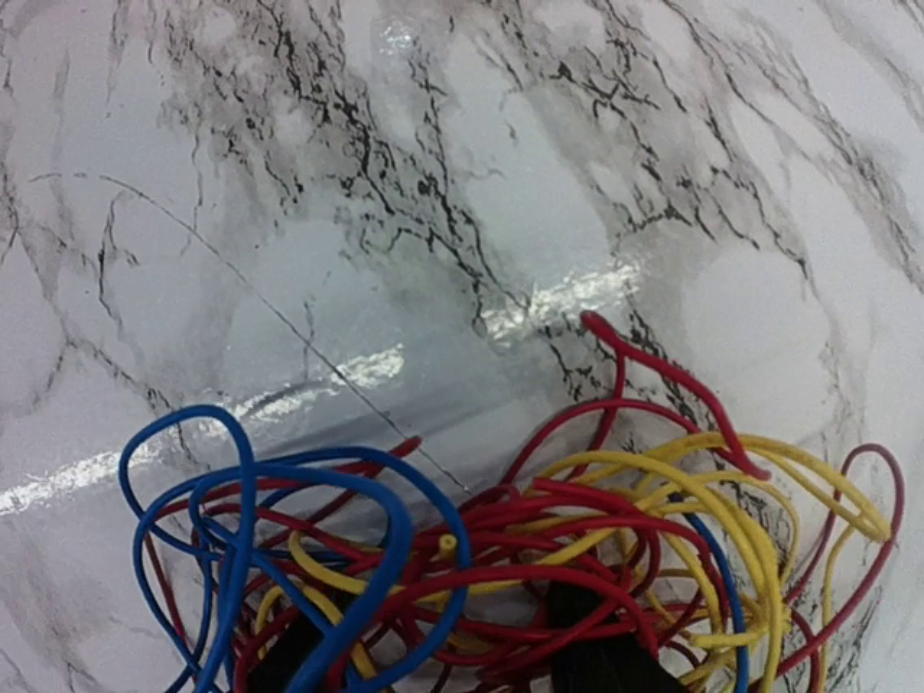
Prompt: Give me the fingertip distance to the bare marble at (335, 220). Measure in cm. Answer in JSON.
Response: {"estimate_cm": 8.2}

